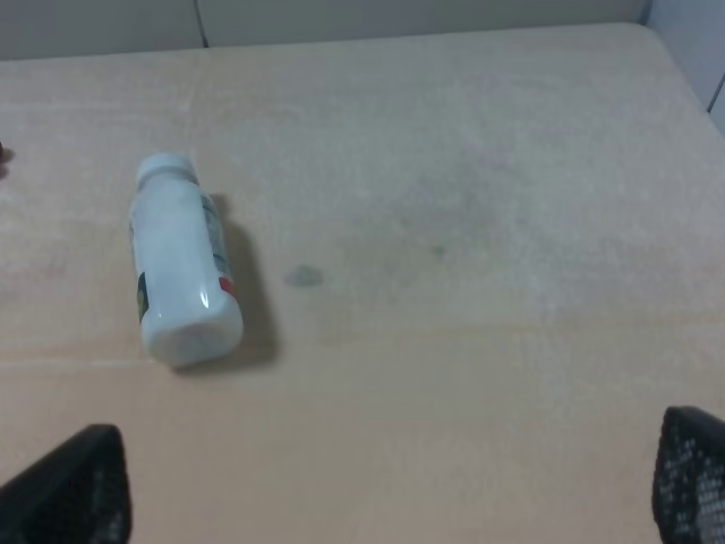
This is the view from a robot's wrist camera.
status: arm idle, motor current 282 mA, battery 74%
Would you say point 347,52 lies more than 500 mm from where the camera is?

yep

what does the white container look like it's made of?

smooth, shiny plastic

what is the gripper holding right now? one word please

nothing

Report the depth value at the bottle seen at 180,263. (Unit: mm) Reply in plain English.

The bottle seen at 180,263 is at a depth of 403 mm.

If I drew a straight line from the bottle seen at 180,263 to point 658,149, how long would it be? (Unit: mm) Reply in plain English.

Going straight from the bottle seen at 180,263 to point 658,149 covers 382 mm.

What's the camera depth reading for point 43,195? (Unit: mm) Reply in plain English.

In this image, the depth of point 43,195 is roughly 510 mm.

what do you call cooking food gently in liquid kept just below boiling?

simmering

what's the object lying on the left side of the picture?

it's a white bottle lying on its side.

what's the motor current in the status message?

282 mA

